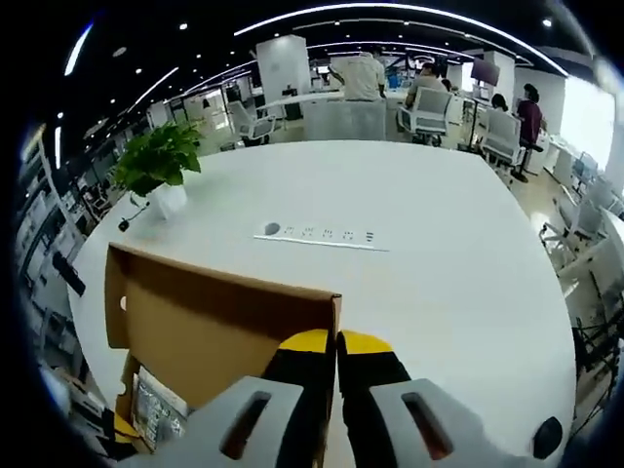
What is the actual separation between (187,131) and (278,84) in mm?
5032

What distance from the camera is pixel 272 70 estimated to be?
3.73 metres

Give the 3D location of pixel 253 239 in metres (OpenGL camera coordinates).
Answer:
(-0.169, -0.003, -0.458)

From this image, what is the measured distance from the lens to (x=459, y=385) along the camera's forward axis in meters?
0.20

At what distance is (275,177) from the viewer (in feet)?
2.34

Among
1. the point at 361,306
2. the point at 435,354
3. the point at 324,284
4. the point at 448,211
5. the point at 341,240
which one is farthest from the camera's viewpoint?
the point at 448,211

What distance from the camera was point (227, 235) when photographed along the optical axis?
1.547 feet

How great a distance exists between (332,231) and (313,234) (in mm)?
45

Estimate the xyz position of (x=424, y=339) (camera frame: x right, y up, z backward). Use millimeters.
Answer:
(155, -161, -271)

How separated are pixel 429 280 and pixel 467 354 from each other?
16.6 cm

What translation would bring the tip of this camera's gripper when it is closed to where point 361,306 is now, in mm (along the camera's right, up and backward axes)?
(46, -58, -198)

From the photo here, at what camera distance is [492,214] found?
1.771 feet

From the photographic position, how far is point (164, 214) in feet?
1.82

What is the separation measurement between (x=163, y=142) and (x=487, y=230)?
3.300 ft

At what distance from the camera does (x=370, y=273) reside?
1.244 ft

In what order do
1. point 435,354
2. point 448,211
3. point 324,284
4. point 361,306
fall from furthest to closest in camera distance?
point 448,211, point 324,284, point 361,306, point 435,354

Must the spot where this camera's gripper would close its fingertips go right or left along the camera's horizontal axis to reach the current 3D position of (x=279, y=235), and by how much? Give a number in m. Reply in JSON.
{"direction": "left", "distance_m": 0.121}

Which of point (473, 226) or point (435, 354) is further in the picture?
point (473, 226)

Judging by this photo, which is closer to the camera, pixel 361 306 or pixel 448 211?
pixel 361 306

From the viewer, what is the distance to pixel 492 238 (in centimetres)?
44.5

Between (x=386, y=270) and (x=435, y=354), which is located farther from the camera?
(x=386, y=270)

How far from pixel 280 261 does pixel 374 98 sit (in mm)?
2306

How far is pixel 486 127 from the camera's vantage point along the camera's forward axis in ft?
6.75

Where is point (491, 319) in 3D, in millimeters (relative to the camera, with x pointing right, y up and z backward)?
(314, -155, -274)

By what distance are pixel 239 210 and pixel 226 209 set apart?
0.05 metres

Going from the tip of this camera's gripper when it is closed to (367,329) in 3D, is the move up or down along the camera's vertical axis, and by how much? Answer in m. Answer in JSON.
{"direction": "down", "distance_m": 0.086}

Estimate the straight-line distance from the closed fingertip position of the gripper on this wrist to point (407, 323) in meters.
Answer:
0.22
